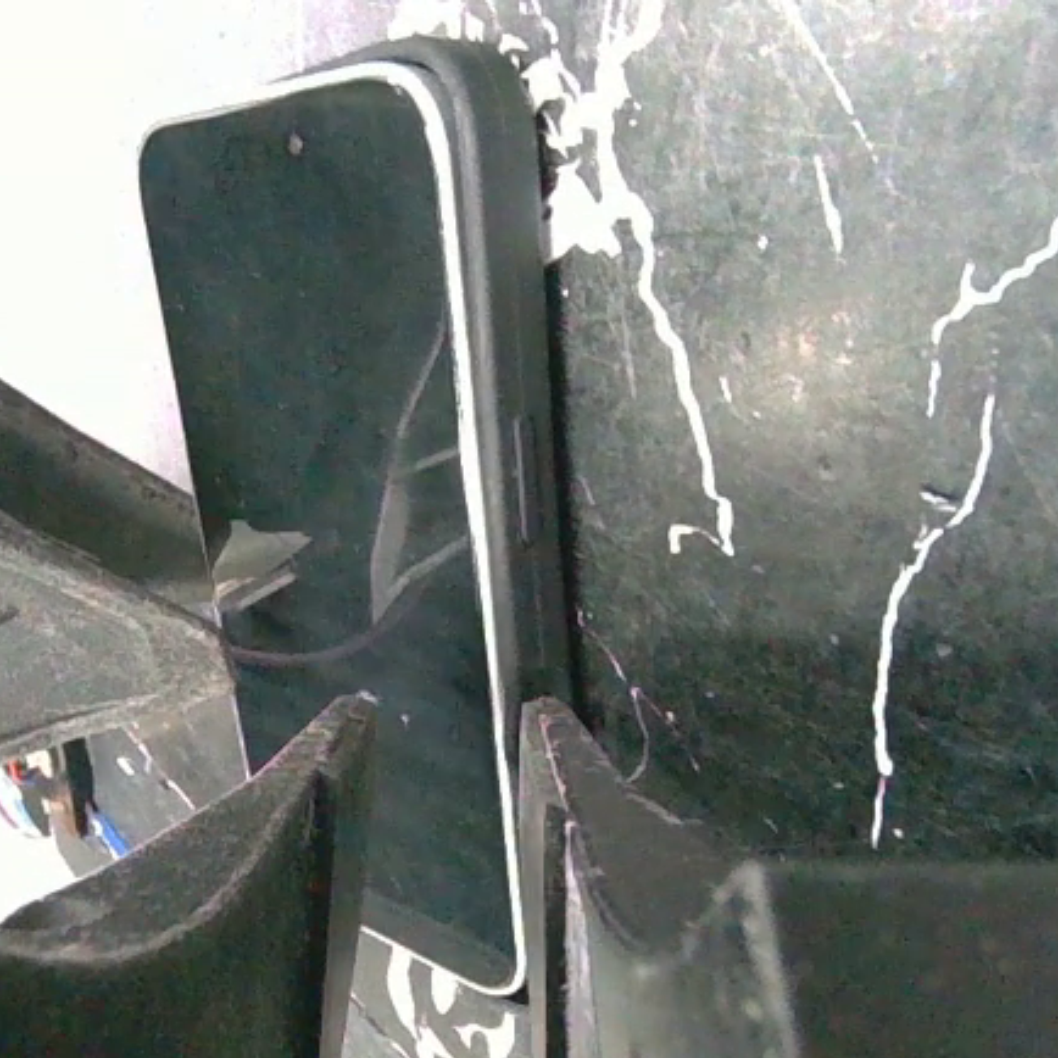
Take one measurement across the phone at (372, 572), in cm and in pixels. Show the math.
Actual size ≈ 14.5 cm
Endpoints: (330, 67), (403, 944)
Apparent size = √((403 - 330)² + (944 - 67)²) = 880 px
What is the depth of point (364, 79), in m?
0.133
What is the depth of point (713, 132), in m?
0.116
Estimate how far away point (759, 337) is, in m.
0.119
